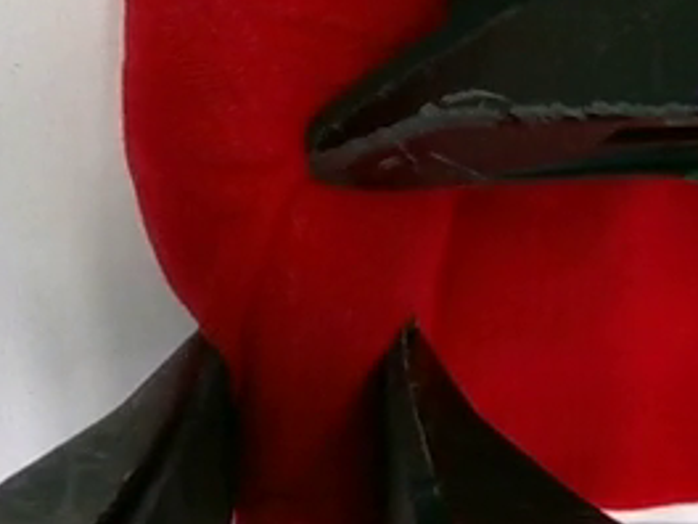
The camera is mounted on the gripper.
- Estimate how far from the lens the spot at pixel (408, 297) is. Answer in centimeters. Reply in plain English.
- The spot at pixel (408, 297) sits 13.9 centimeters from the camera.
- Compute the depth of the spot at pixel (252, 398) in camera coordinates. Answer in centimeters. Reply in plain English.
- From the lens, the spot at pixel (252, 398) is about 13.7 centimeters away.
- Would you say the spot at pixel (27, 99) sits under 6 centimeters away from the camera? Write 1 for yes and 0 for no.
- 0
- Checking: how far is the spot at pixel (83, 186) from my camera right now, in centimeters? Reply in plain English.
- The spot at pixel (83, 186) is at a depth of 14.4 centimeters.
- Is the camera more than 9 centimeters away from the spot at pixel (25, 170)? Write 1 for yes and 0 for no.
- 1
